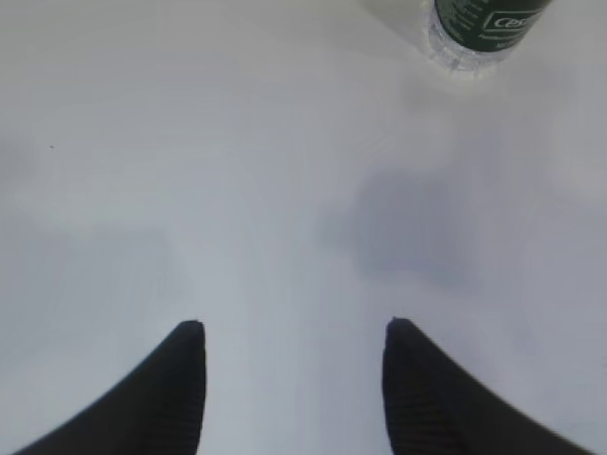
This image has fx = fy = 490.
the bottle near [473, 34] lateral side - right
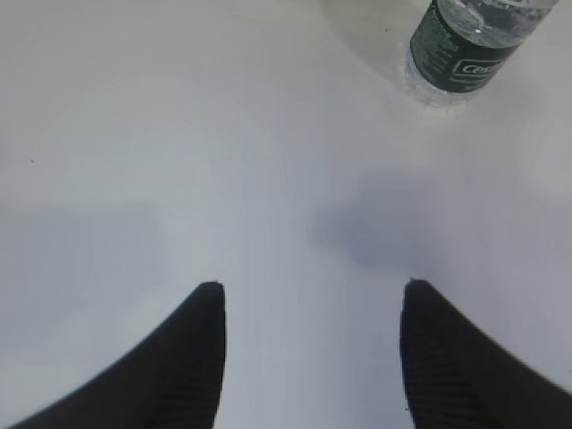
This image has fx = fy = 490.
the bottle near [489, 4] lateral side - right
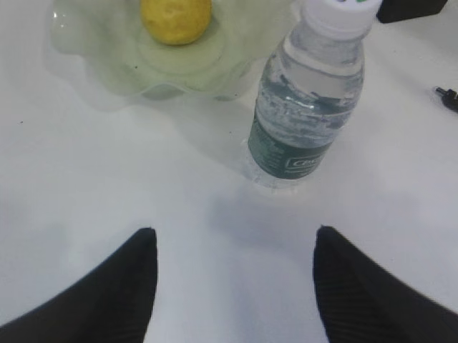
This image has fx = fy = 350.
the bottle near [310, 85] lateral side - right
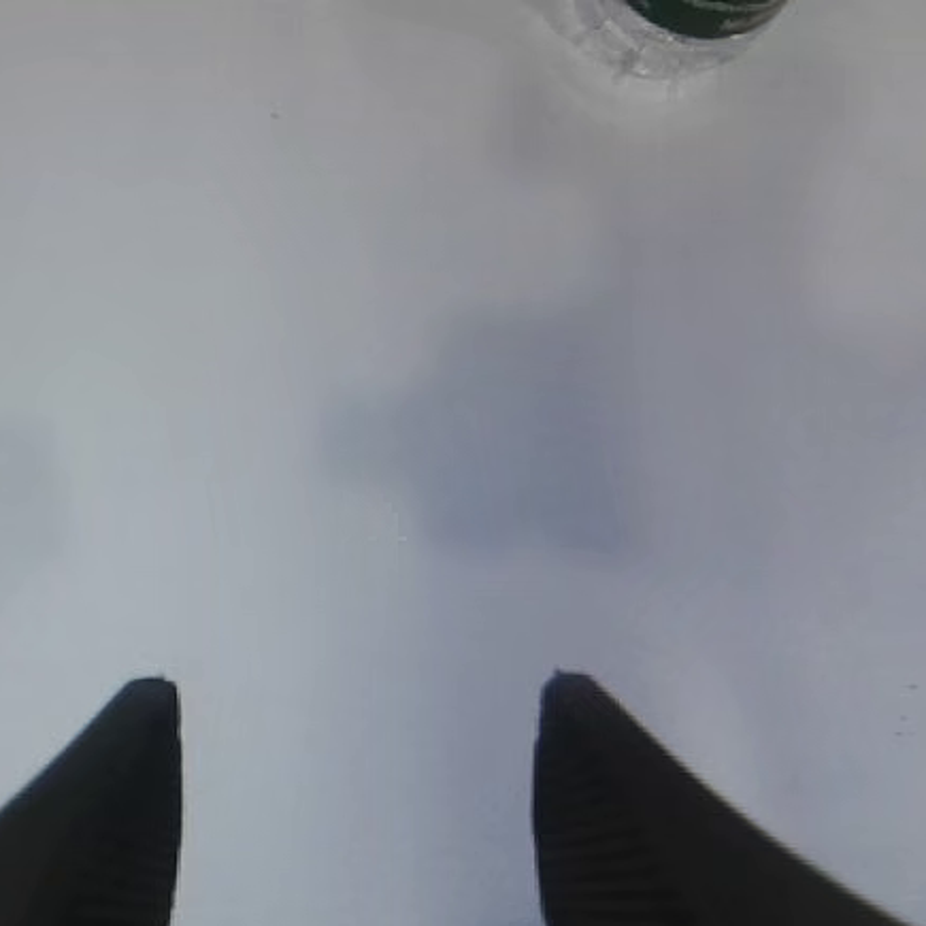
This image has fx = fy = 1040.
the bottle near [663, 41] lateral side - right
